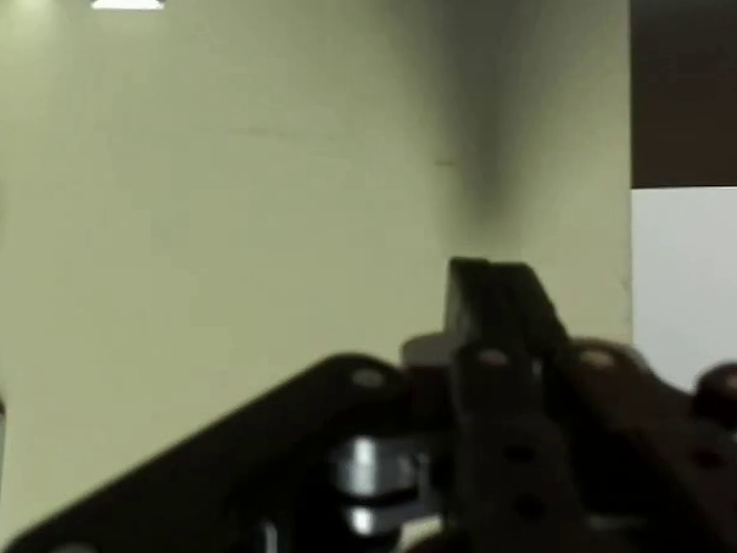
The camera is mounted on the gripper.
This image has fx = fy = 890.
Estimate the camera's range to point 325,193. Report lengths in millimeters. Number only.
195
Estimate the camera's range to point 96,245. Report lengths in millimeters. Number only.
189
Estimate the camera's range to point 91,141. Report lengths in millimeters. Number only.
188
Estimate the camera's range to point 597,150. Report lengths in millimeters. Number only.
201
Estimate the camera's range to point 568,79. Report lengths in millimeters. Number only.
202
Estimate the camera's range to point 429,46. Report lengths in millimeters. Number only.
198
